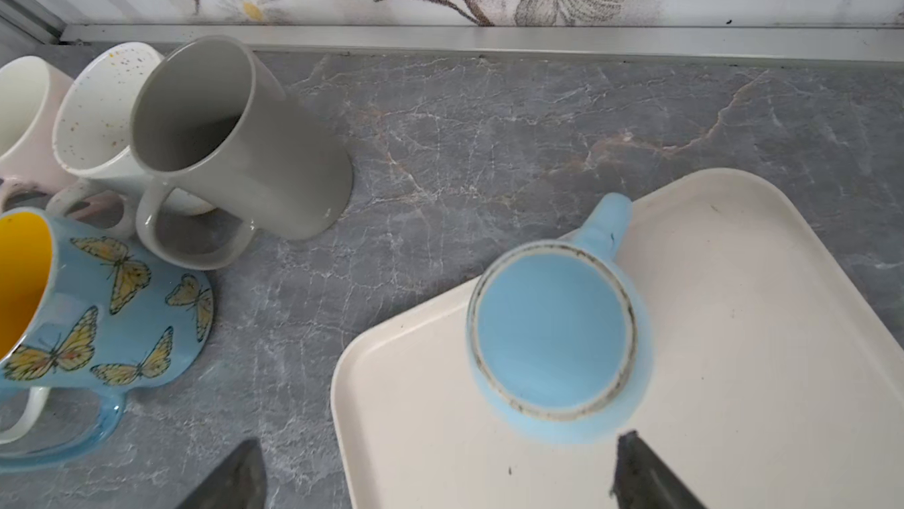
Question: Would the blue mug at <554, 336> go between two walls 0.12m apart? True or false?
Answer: true

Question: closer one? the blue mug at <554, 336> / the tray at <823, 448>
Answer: blue mug

